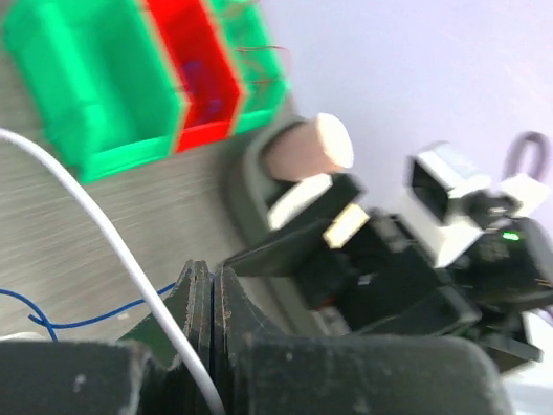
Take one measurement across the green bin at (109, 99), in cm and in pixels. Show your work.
Physical size ≈ 12.8 cm
Opposite edges: (32, 91), (151, 37)
Size in the image = √((151 - 32)² + (91 - 37)²) = 131 px
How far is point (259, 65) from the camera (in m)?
0.61
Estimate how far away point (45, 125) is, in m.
0.38
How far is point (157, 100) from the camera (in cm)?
43.0
